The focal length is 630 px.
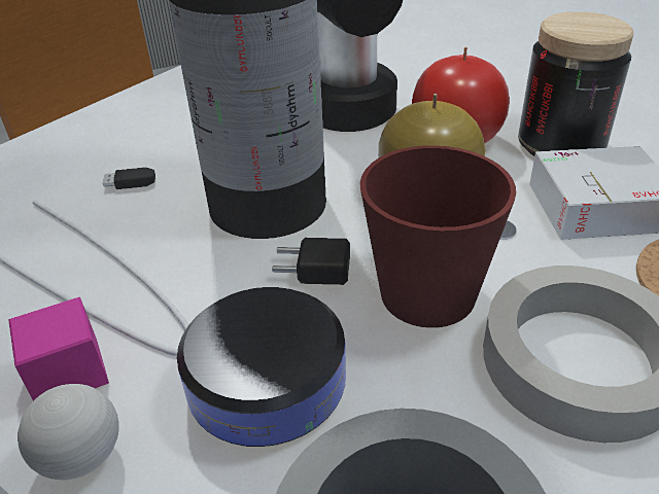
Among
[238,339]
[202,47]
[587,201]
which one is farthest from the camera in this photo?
[587,201]

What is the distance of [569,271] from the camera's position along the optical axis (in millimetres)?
367

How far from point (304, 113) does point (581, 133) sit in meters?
0.23

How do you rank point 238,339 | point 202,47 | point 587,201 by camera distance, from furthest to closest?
point 587,201
point 202,47
point 238,339

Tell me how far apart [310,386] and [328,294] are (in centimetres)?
10.5

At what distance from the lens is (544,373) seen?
30.8 centimetres

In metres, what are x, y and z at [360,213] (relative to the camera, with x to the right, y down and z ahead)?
(0.023, -0.025, 0.461)

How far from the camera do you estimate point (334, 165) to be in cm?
51.5

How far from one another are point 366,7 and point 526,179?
0.19 meters

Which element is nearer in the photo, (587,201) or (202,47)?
(202,47)

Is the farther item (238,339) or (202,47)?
(202,47)

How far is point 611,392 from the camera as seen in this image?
0.974 ft

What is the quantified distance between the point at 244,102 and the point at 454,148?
128mm

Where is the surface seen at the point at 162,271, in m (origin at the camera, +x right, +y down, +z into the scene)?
(-0.110, 0.016, 0.418)

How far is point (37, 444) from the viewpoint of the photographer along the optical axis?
276 millimetres

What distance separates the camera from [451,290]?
1.126 ft

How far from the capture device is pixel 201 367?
1.003ft

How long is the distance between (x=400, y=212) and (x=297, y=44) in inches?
4.61

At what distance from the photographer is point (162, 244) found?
44.1 cm

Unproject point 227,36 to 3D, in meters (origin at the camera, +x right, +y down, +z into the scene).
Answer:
(-0.057, -0.117, 0.352)

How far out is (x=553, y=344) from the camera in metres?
0.35

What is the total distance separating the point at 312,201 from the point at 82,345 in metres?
0.18
